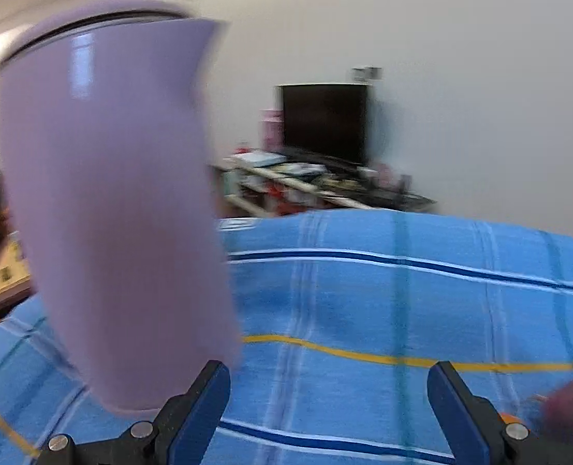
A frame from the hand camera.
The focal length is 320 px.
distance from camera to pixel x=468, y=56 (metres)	1.085
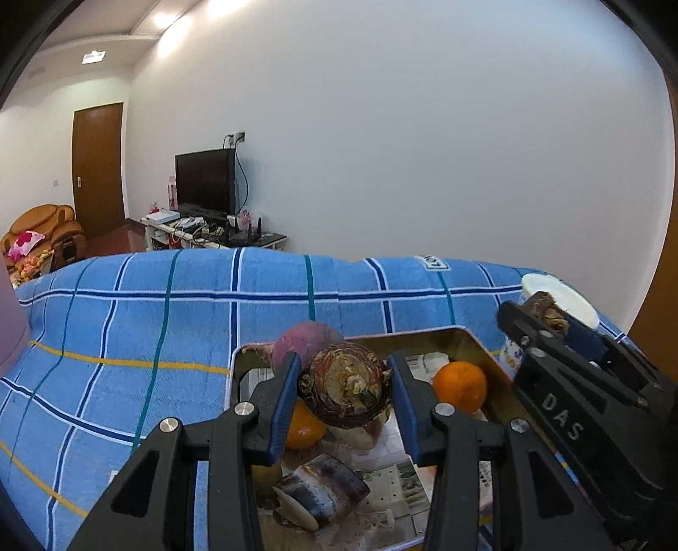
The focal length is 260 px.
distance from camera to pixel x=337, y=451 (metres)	0.155
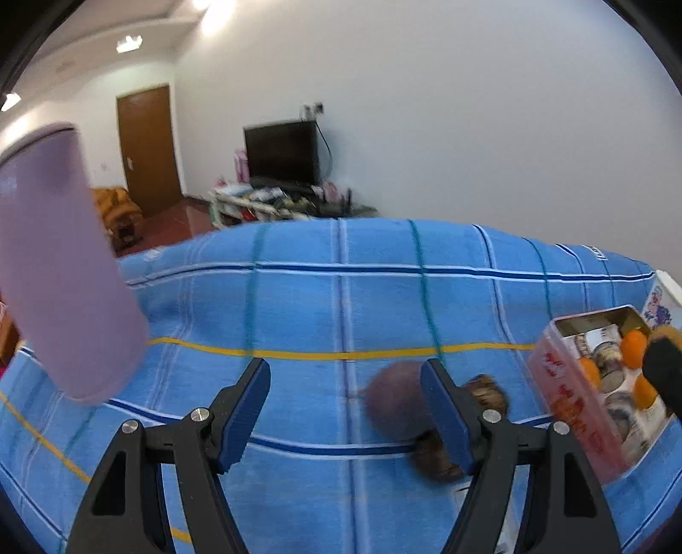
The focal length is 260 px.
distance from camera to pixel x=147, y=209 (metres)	3.049
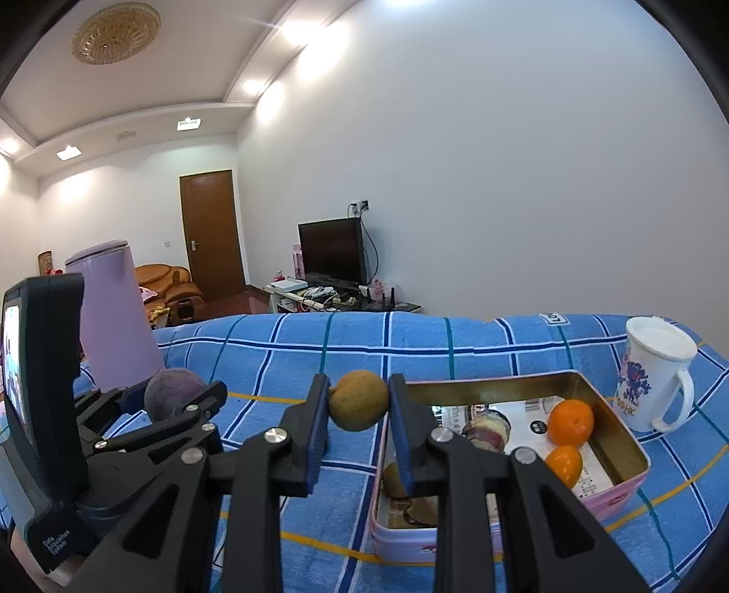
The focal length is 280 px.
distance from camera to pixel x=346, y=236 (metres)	1.815
